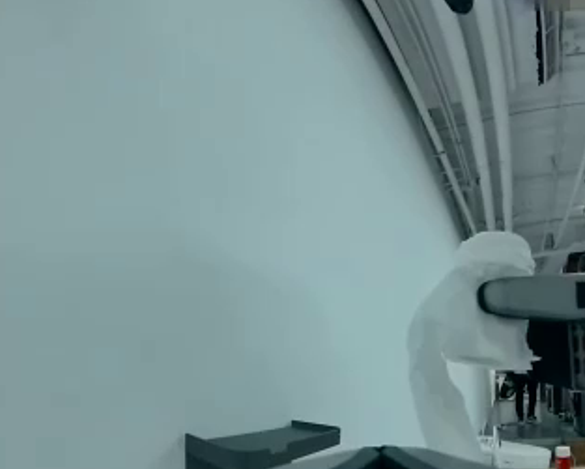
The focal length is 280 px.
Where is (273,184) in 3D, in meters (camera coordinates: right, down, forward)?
(-0.032, -0.085, 0.500)

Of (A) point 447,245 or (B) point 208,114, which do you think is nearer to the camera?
(B) point 208,114

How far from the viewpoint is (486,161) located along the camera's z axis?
1.654m

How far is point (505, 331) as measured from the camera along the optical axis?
6.08 inches

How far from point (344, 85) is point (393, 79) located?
0.752 metres

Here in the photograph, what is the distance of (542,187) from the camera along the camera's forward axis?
2158mm

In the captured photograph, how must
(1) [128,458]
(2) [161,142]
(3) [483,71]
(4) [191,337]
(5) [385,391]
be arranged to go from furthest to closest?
1. (3) [483,71]
2. (5) [385,391]
3. (2) [161,142]
4. (4) [191,337]
5. (1) [128,458]

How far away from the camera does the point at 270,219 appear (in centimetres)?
47.2

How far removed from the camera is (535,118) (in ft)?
5.361

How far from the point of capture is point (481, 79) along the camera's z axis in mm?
1418

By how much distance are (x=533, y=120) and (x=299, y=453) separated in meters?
2.514

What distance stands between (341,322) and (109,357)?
42.7cm

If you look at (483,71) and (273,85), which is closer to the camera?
(273,85)

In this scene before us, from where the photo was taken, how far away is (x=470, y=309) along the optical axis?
0.537ft

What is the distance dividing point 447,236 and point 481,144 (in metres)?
0.702

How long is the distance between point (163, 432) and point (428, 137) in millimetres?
2104

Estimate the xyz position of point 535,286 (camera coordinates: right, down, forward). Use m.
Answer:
(0.162, 0.026, 0.144)

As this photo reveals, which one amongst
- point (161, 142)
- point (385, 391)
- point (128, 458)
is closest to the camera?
point (128, 458)

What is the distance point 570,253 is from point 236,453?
4361mm

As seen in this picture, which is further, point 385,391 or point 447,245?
point 447,245

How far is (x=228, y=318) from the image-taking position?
356 millimetres

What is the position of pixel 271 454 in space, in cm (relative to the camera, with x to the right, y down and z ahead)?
(-3.0, 19.6, 21.1)

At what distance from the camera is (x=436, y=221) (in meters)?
1.623
